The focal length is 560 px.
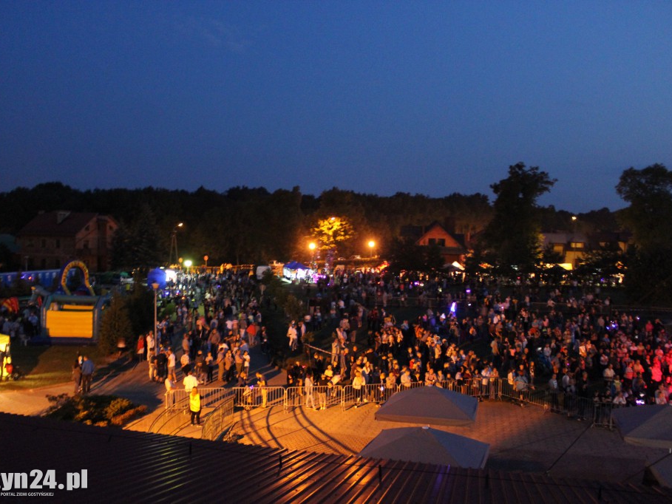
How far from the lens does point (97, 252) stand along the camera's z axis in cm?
6125

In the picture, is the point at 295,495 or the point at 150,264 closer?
the point at 295,495

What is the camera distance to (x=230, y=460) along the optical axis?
718 centimetres

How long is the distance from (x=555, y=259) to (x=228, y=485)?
34.2 metres

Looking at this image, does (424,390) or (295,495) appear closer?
(295,495)

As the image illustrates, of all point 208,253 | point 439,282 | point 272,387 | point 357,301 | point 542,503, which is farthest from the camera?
point 208,253

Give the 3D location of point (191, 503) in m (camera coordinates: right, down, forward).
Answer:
(-1.49, 2.61, 5.81)

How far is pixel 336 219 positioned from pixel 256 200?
64.4 feet

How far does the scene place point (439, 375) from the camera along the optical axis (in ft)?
52.1

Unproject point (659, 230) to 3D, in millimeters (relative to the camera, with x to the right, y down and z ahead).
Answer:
(24172, -1627, 42859)

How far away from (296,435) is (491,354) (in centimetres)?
1051

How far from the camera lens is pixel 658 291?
2933 cm

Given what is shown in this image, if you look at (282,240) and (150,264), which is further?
(282,240)

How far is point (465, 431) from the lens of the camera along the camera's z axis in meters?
13.0

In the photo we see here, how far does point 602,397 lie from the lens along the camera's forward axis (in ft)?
49.1

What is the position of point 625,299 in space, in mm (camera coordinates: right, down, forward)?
(15991, 2642, 31711)

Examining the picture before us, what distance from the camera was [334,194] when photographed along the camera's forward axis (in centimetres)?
6577

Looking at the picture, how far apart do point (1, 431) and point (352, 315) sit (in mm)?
17022

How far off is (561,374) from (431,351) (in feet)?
13.4

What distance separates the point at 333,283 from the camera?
116ft

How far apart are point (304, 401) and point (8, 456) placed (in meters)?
8.72

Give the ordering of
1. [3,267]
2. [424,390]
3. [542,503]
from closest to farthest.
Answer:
[542,503]
[424,390]
[3,267]

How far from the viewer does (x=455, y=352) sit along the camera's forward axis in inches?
678
